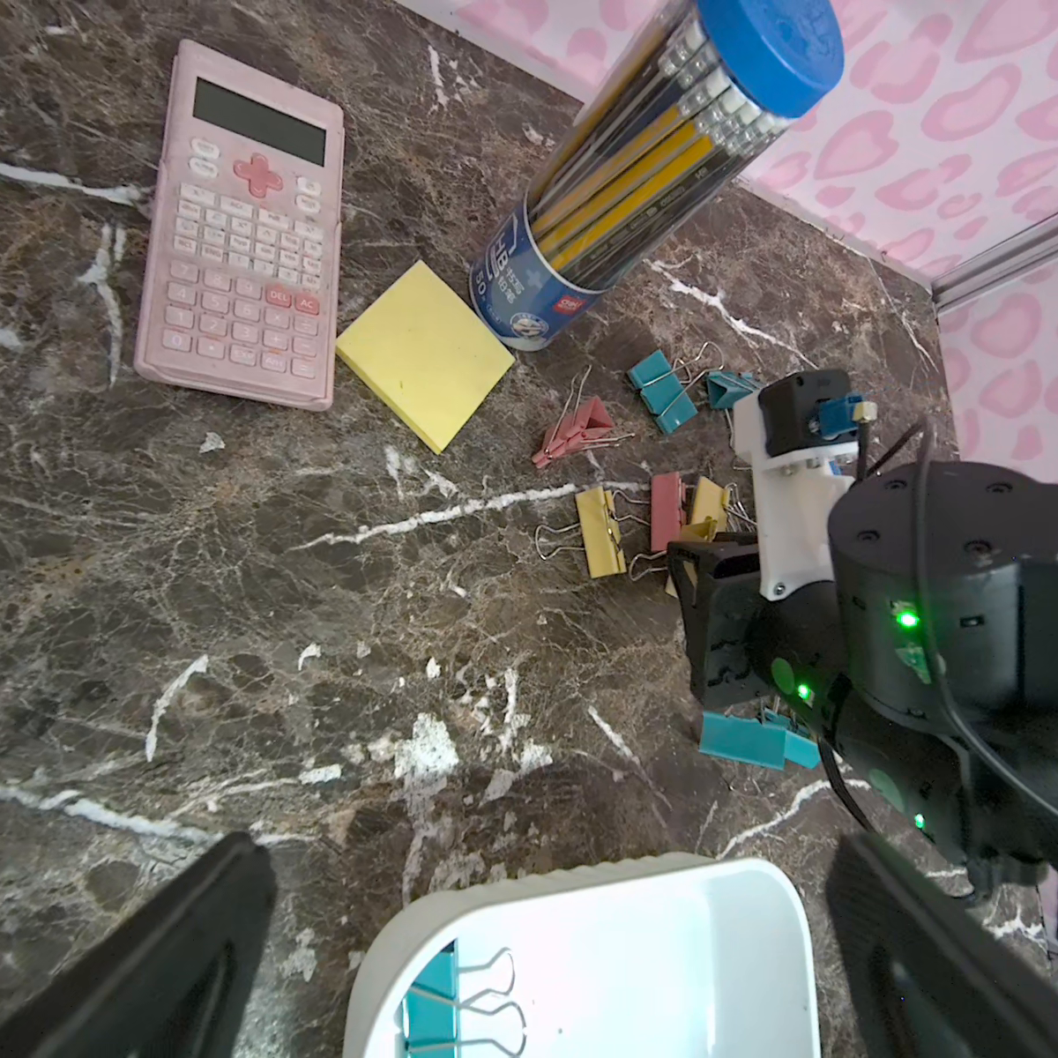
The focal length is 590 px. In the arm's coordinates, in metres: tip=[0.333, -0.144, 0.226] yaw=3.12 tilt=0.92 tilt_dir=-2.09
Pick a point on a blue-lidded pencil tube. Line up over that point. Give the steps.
Blue-lidded pencil tube: pixel (725, 68)
Going straight down, the gripper lands at: (300, 775)
Offset right in the picture ≈ 0.078 m
Offset up in the picture ≈ 0.226 m
Picture right, in the arm's axes = (cos(yaw), sin(yaw)) = (cos(3.12), sin(3.12)) = (-1.000, 0.022)
Picture up, in the arm's axes = (-sin(yaw), cos(yaw)) = (-0.022, -1.000)
Move = offset right × picture right + offset up × picture up = 0.078 × (-1.000, 0.022) + 0.226 × (-0.022, -1.000) = (-0.083, -0.224) m
New position = tip + move = (0.333, -0.144) + (-0.083, -0.224) = (0.250, -0.368) m
Distance to move = √((-0.083)² + (-0.224)²) = 0.239 m
Lined up to begin with (within 0.02 m)? 0.239 ≥ 0.02, so no
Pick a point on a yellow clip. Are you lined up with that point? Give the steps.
Yellow clip: pixel (596, 504)
Going straight down, the gripper lands at: (300, 775)
Offset right in the picture ≈ 0.150 m
Offset up in the picture ≈ 0.140 m
Picture right, in the arm's axes = (cos(yaw), sin(yaw)) = (cos(3.12), sin(3.12)) = (-1.000, 0.022)
Picture up, in the arm's axes = (-sin(yaw), cos(yaw)) = (-0.022, -1.000)
Move = offset right × picture right + offset up × picture up = 0.150 × (-1.000, 0.022) + 0.140 × (-0.022, -1.000) = (-0.153, -0.137) m
New position = tip + move = (0.333, -0.144) + (-0.153, -0.137) = (0.180, -0.281) m
Distance to move = √((-0.153)² + (-0.137)²) = 0.205 m
Lined up (within 0.02 m)? 0.205 ≥ 0.02, so no
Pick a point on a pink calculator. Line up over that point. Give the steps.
Pink calculator: pixel (243, 255)
Going straight down, the gripper lands at: (300, 775)
Offset right in the picture ≈ -0.056 m
Offset up in the picture ≈ 0.218 m
Picture right, in the arm's axes = (cos(yaw), sin(yaw)) = (cos(3.12), sin(3.12)) = (-1.000, 0.022)
Picture up, in the arm's axes = (-sin(yaw), cos(yaw)) = (-0.022, -1.000)
Move = offset right × picture right + offset up × picture up = -0.056 × (-1.000, 0.022) + 0.218 × (-0.022, -1.000) = (0.051, -0.219) m
New position = tip + move = (0.333, -0.144) + (0.051, -0.219) = (0.384, -0.363) m
Distance to move = √(0.051² + (-0.219)²) = 0.225 m
Lined up to begin with (within 0.02 m)? 0.225 ≥ 0.02, so no
